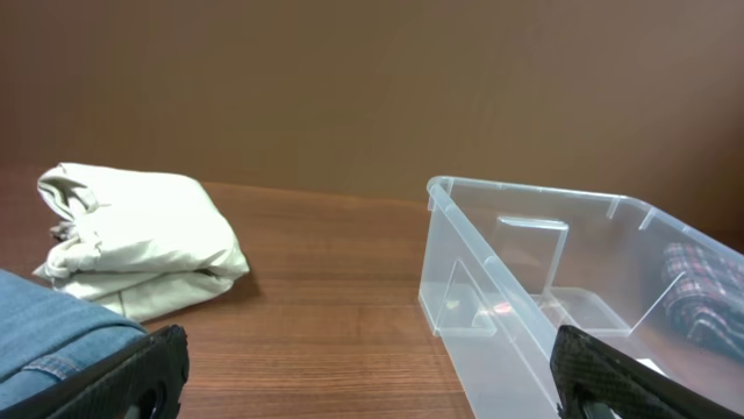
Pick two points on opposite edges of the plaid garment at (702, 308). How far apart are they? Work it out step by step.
Actual size ≈ 8.9 cm
Opposite edges: (702, 248), (702, 345)
Size in the image = 345 − 248 = 97 px
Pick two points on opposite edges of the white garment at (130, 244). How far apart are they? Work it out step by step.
Actual size ≈ 18.9 cm
Opposite edges: (58, 236), (243, 257)
Size in the image = √((243 − 58)² + (257 − 236)²) = 186 px
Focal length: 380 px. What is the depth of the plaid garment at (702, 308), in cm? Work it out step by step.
Depth = focal length × actual size ÷ size in the image = 380 × 8.9 ÷ 97 = 34.9 cm
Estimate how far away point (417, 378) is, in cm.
32.4
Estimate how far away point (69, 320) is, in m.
0.252
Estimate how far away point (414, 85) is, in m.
0.568
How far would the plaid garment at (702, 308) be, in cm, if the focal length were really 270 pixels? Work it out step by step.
Depth = focal length × actual size ÷ size in the image = 270 × 8.9 ÷ 97 = 24.8 cm
